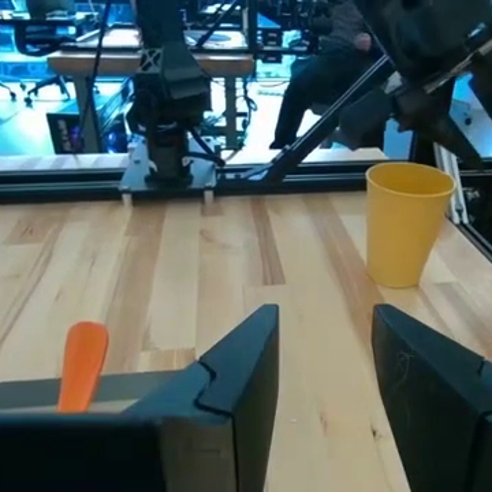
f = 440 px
Q1. Suppose scene points in front of the lens get negative z values. Which object's z is the maximum of the two, the yellow cup or the orange handle?
A1. the orange handle

Q2. With pixel x growing to the right, is the yellow cup's x-coordinate smaller or larger than the gripper's in the camera image?
A2. larger

Q3. If you extend the line from the orange handle through the yellow cup beyond the yellow cup, does it keep heading left or right horizontally?
A3. right

Q4. If you scatter-plot the objects' pixel coordinates on matplotlib's default y-up axes without inverting them, which of the yellow cup or the orange handle is plotted higher?
A4. the orange handle

Q5. Which edge of the photo, left or right, is the orange handle nearer to?
A5. left

Q6. If this photo were flipped upside down, would the yellow cup appear below the orange handle?
A6. yes

